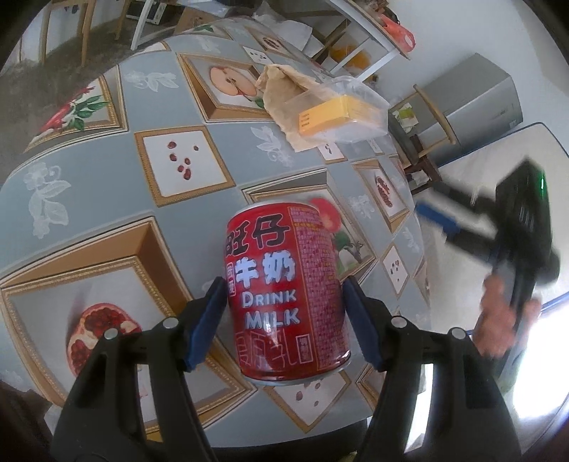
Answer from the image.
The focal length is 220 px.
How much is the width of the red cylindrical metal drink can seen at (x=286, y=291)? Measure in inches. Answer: 2.3 inches
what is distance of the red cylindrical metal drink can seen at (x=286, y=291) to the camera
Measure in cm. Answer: 9.4 centimetres
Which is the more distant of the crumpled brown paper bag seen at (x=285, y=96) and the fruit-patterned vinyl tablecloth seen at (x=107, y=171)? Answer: The crumpled brown paper bag
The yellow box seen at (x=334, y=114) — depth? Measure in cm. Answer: 22.1 centimetres
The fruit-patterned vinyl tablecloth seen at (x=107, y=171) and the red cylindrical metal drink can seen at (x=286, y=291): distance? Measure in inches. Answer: 5.6 inches
